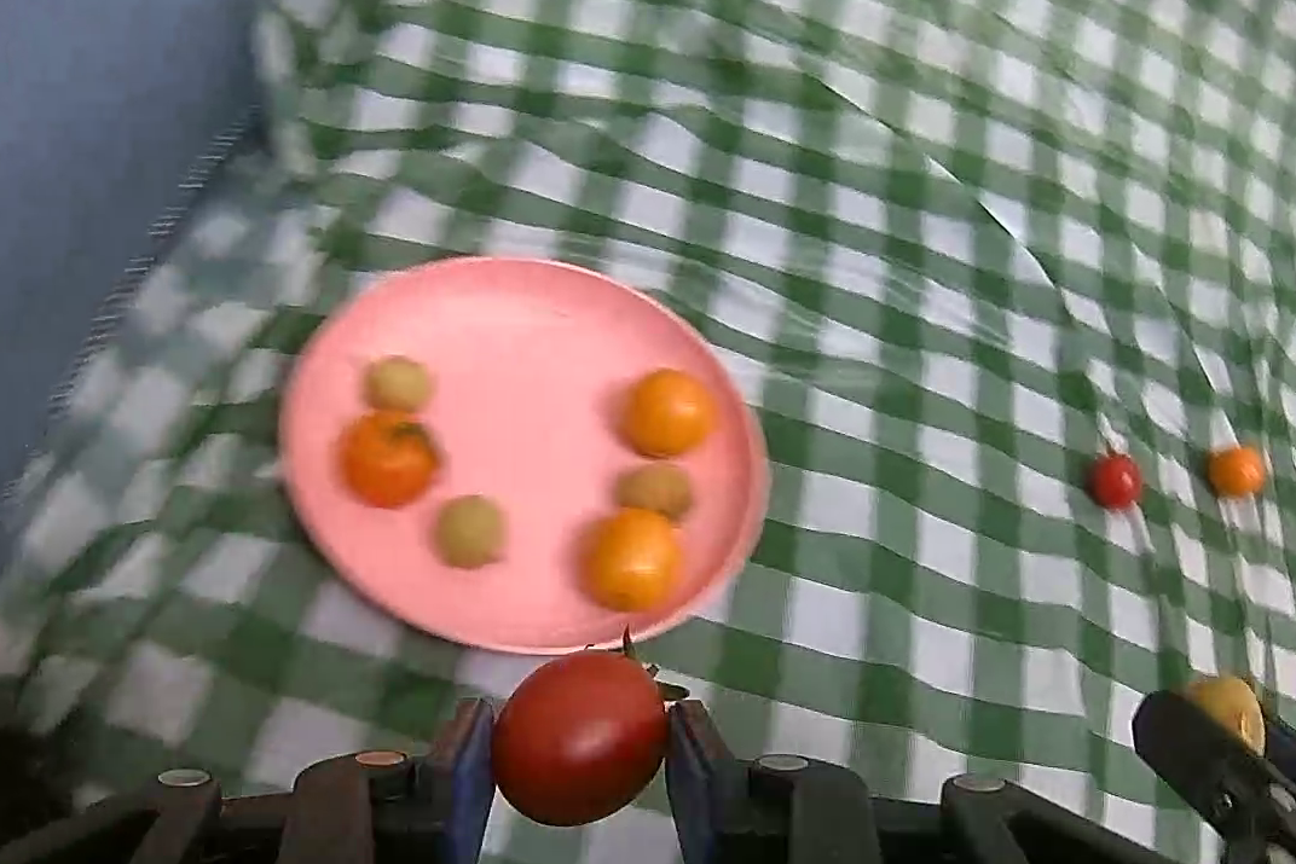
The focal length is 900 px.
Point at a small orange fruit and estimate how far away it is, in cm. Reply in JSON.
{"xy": [671, 412], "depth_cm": 37.8}
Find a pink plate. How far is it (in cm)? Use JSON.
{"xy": [531, 352], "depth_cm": 40.8}
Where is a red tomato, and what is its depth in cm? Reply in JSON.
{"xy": [584, 734], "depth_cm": 13.0}
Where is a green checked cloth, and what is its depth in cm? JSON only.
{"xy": [1041, 91], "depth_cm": 54.4}
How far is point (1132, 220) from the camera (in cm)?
54.6
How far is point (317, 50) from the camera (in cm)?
45.8
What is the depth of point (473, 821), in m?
0.107
